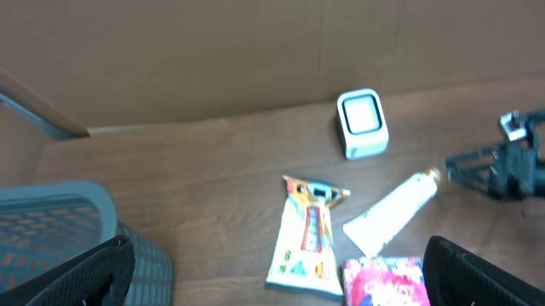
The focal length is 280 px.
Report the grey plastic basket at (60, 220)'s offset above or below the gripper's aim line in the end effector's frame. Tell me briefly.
Shift 19.5 cm down.

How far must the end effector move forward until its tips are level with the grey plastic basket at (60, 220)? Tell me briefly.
The grey plastic basket: 24.8 cm.

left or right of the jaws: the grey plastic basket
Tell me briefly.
Left, judging by the image.

